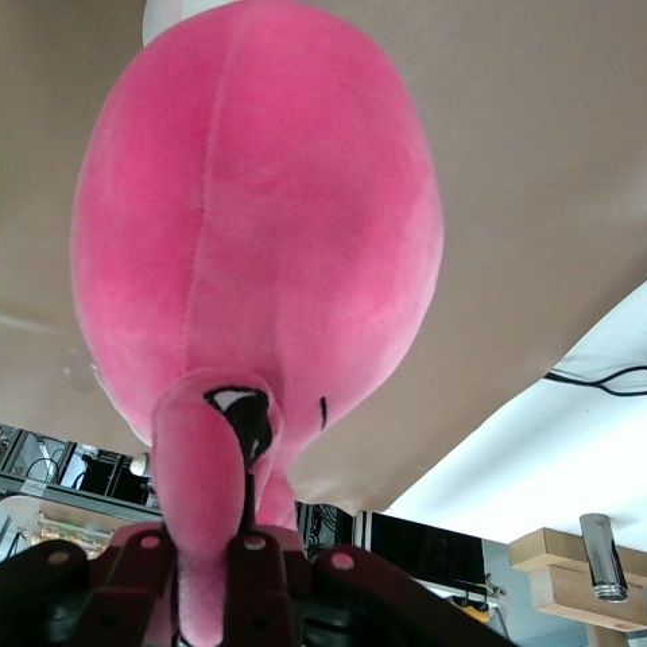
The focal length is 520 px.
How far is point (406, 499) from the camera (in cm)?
131.7
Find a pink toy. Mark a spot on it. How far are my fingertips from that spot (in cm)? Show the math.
Where the fingertips would meet: pixel (215, 526), depth ≈ 16.4 cm
Pink toy: pixel (258, 219), depth ≈ 15.6 cm
Forward = object depth - fingertip depth = 15.6 - 16.4 = -0.8 cm
Right of the fingertips ≈ 1.3 cm
Down from the fingertips ≈ -9.5 cm
Straight-line distance = √(forward² + right² + down²) = √((-0.8)² + 1.3² + (-9.5)²) = 9.6 cm
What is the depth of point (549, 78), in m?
0.488
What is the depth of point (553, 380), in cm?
83.9
